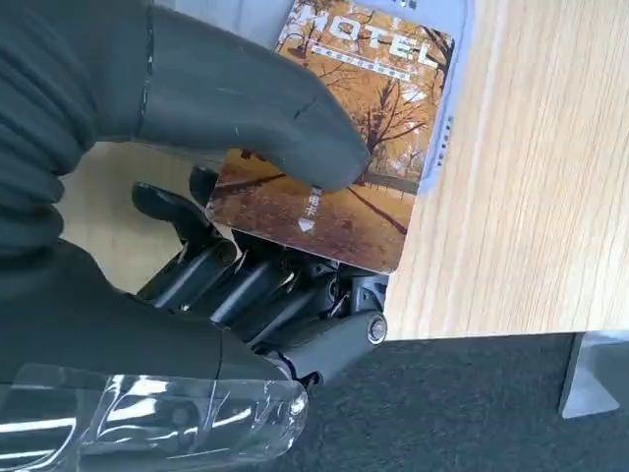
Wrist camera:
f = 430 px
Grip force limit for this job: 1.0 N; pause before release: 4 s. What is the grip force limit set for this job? 1.0 N
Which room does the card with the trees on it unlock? Can't tell from the photo.
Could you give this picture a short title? Robot hand gripping a printed card
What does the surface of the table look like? It is pale and light brown, with fine, streaky wood grain lines.
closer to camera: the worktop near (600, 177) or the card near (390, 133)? The card is nearer the lens.
